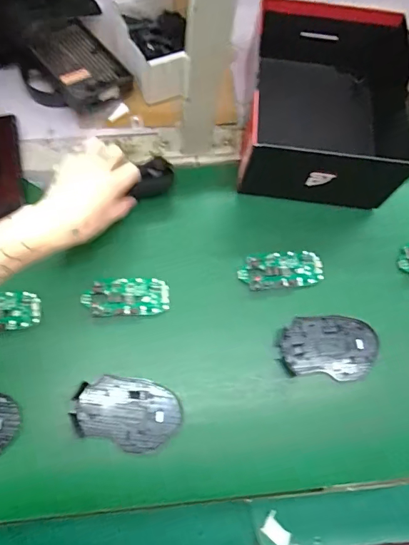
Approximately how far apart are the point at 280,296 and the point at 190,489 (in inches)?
9.42

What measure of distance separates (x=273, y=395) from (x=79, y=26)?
1.849ft

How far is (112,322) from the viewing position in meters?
0.465

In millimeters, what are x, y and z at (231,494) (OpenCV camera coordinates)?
(27, 232, 410)

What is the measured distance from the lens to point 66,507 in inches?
15.21

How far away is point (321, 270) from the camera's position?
50.8 cm

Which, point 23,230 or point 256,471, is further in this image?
point 256,471

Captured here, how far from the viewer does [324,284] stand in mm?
507

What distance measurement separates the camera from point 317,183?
1.663 ft

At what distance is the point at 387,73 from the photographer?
60.8 cm

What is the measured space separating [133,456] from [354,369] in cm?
26.6

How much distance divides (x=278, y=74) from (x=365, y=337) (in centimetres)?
40.4

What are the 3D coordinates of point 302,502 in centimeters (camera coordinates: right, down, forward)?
(10.0, 24.0, 41.6)

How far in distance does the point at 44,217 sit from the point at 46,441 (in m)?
0.241

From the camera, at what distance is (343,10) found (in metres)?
0.570

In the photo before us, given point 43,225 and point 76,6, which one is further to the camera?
point 76,6

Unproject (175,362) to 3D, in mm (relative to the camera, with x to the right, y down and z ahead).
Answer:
(-35, 105, 459)

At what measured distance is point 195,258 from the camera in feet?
1.650

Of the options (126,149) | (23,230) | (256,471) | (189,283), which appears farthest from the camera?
(126,149)

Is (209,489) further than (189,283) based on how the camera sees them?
No

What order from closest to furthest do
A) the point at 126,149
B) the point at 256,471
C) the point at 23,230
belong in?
the point at 23,230 → the point at 256,471 → the point at 126,149

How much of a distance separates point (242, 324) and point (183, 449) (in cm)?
15.5

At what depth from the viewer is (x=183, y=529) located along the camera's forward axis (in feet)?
1.280
